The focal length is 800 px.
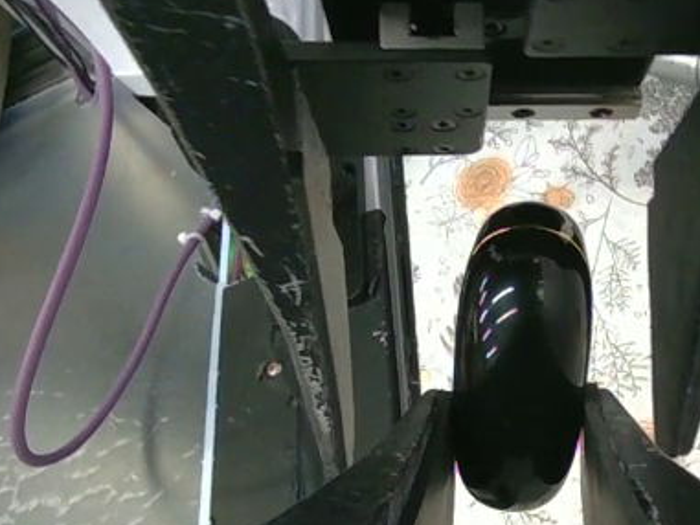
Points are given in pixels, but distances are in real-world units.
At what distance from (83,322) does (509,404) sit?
560 mm

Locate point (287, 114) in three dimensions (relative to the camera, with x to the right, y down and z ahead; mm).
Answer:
(-10, -25, 144)

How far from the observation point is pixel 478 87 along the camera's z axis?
0.557 ft

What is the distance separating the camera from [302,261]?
158 millimetres

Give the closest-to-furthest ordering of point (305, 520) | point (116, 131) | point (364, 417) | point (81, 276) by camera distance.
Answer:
point (305, 520)
point (364, 417)
point (81, 276)
point (116, 131)

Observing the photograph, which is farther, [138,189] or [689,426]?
[138,189]

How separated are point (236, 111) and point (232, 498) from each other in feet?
1.22

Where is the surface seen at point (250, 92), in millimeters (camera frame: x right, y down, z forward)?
(-15, -27, 137)

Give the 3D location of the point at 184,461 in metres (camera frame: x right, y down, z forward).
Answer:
(-0.098, 0.123, 0.510)

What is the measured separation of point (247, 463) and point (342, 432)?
0.32 metres

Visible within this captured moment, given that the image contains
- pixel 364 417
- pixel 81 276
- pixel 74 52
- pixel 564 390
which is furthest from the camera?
pixel 74 52

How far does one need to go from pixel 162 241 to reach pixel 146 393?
0.13 m

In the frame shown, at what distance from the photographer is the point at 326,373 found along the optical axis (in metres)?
0.17

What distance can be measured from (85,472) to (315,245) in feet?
1.46

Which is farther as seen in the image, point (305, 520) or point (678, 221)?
point (678, 221)

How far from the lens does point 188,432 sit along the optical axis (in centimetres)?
52.3

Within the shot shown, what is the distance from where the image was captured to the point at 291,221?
0.507 feet

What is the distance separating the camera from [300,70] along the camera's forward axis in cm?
17.1

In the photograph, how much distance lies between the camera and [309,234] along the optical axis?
15.7 cm

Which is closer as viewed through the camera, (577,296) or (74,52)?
(577,296)

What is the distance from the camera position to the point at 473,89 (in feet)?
0.56

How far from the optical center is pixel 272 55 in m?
0.14

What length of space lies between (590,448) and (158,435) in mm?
456
